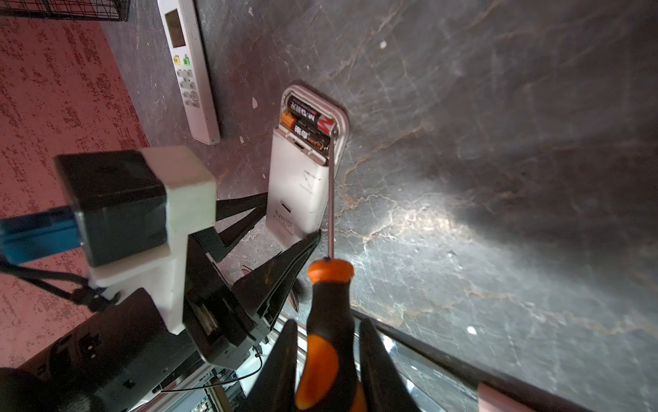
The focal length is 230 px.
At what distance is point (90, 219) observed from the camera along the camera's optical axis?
7.4 cm

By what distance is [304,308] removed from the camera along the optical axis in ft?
0.859

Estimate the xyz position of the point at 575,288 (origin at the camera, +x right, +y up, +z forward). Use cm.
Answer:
(9.9, -3.2, 9.1)

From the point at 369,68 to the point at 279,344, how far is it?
12.1 cm

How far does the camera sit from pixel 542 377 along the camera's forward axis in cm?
11.0

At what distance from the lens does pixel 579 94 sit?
74mm

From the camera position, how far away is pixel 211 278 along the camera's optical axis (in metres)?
0.146

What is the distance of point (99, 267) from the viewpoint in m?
0.086

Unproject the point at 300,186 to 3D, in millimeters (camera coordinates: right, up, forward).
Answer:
(-17, 9, 165)

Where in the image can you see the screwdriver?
(329, 275)

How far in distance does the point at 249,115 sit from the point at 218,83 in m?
0.056

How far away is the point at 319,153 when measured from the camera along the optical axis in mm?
148

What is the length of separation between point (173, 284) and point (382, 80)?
13.9 centimetres

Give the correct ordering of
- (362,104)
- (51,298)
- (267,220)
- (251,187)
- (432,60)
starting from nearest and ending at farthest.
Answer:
(432,60) → (362,104) → (267,220) → (251,187) → (51,298)

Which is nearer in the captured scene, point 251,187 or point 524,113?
point 524,113

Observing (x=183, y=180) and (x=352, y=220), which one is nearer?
(x=183, y=180)

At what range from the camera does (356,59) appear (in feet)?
0.401
